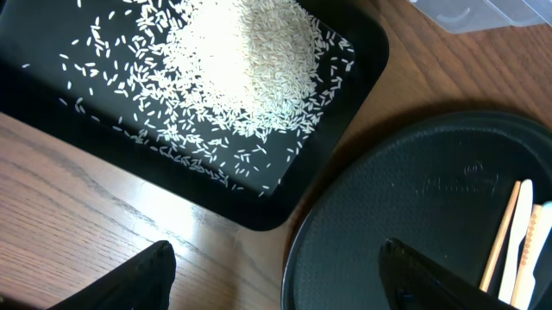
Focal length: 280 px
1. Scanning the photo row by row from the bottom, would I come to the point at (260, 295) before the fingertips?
yes
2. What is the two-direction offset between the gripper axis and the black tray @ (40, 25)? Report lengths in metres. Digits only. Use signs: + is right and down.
[-0.176, -0.069]
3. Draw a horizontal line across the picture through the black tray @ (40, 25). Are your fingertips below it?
yes
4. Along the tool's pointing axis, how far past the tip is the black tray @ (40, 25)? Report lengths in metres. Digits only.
0.157
